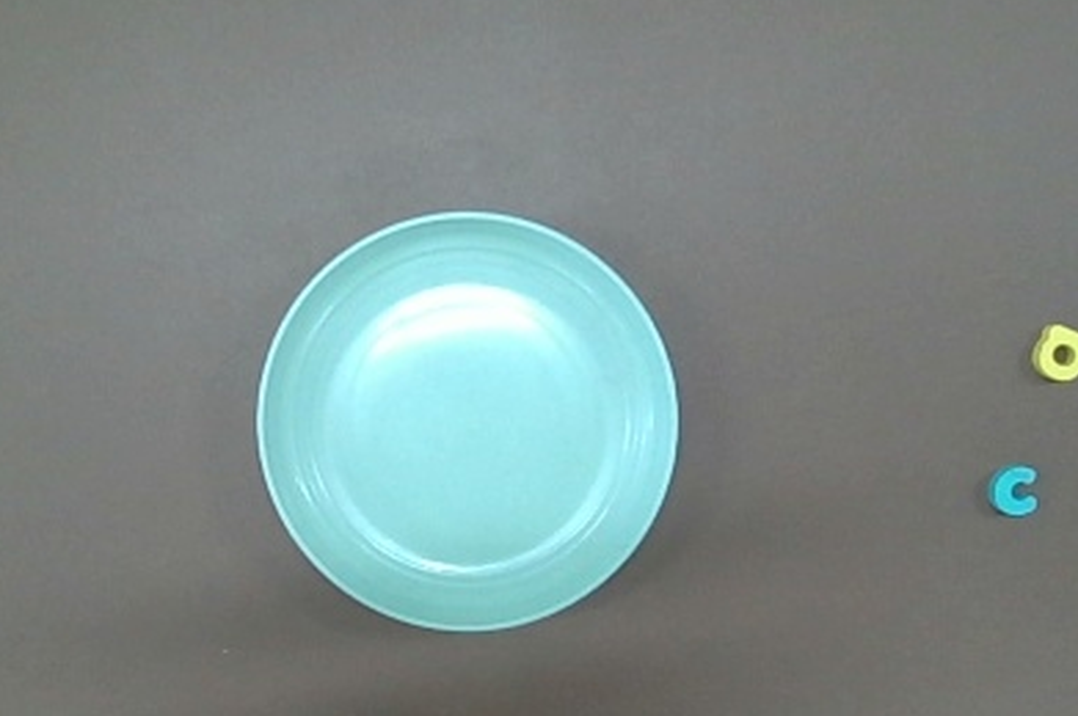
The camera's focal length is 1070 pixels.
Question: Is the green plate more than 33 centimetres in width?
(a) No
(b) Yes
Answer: (a) No

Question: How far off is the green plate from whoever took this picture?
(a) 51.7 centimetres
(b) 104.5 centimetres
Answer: (a) 51.7 centimetres

